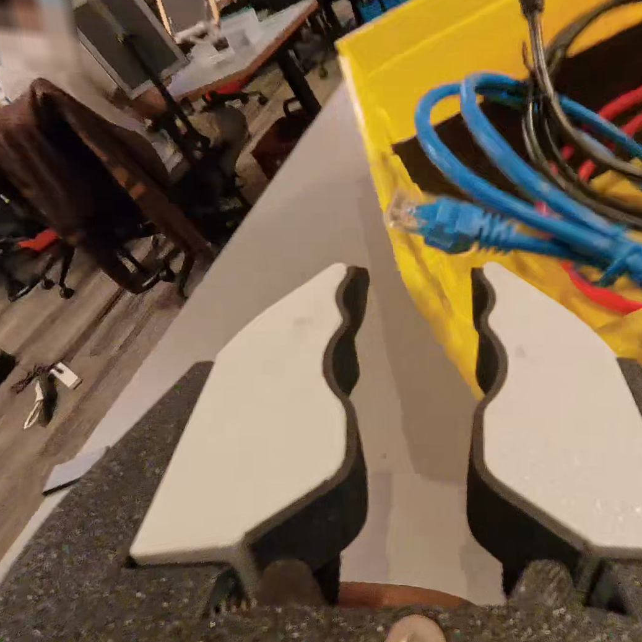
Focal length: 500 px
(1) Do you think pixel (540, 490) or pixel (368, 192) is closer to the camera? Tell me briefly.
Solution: pixel (540, 490)
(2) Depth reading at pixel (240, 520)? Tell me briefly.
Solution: Looks like 7.0 cm.
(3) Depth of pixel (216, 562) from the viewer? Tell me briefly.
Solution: About 6.6 cm from the camera.
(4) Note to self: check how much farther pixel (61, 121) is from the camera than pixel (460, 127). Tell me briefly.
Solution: 158.9 cm, approximately.
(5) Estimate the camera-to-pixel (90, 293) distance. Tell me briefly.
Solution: Depth: 320.6 cm.
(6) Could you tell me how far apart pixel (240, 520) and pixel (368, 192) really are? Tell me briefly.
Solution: About 36.5 cm, straight-line.
